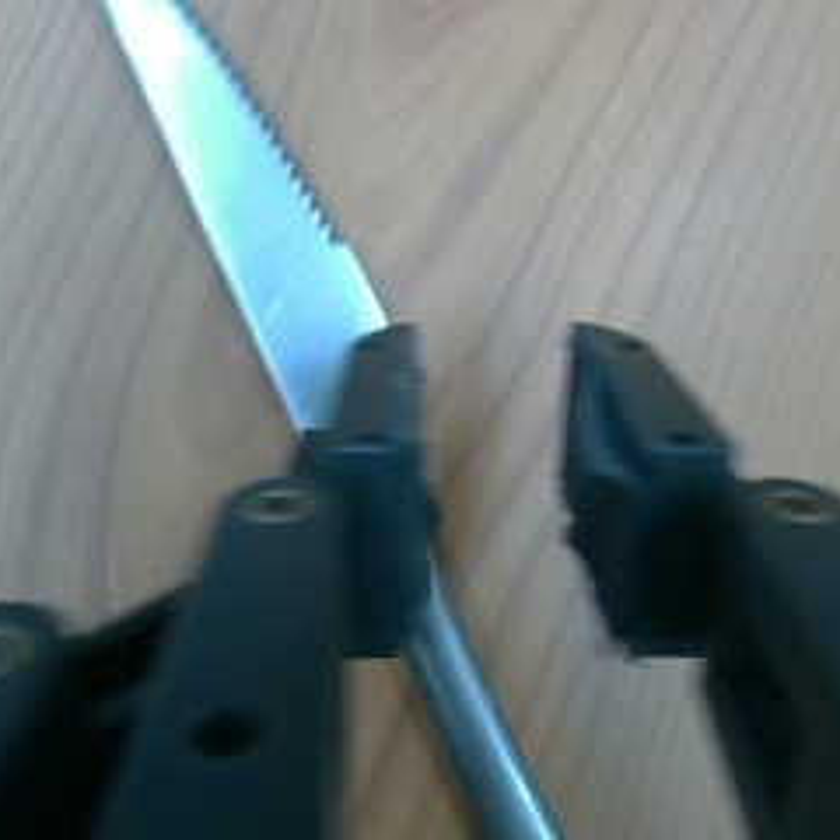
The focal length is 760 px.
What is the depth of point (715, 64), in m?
0.14
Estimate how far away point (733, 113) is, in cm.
14.0
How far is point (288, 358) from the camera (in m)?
0.13
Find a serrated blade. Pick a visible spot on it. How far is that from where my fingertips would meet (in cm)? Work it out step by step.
Where the fingertips would meet: pixel (509, 433), depth ≈ 11.2 cm
Serrated blade: pixel (295, 271), depth ≈ 13.0 cm
Forward = object depth - fingertip depth = 13.0 - 11.2 = 1.8 cm
Right of the fingertips ≈ -3.5 cm
Down from the fingertips ≈ -2.8 cm
Total distance = √(forward² + right² + down²) = √(1.8² + (-3.5)² + (-2.8)²) = 4.8 cm
